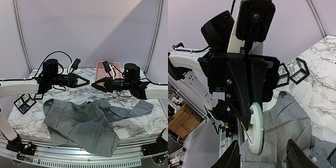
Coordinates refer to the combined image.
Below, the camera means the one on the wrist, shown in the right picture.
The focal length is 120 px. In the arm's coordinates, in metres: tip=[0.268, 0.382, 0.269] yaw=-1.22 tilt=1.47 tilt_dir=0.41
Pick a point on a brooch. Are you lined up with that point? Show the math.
Brooch: at (256, 129)
Where the gripper would land if it went straight down: (262, 145)
Error right in the picture ≈ 0.012 m, ignoring height (the point only appears left of the landing spot because of the viewpoint)
Error up in the picture ≈ -0.003 m
Picture right, in the arm's axes = (cos(yaw), sin(yaw)) = (cos(-1.22), sin(-1.22)) = (0.344, -0.939)
Picture up, in the arm's axes = (-sin(yaw), cos(yaw)) = (0.939, 0.344)
Move = error right × picture right + error up × picture up = 0.012 × (0.344, -0.939) + (-0.003) × (0.939, 0.344) = (0.001, -0.012) m
Goal = tip + move = (0.268, 0.382) + (0.001, -0.012) = (0.269, 0.370) m
Distance to move = √(0.001² + (-0.012)²) = 0.012 m
Lined up (within 0.02 m)? 0.012 < 0.02, so yes
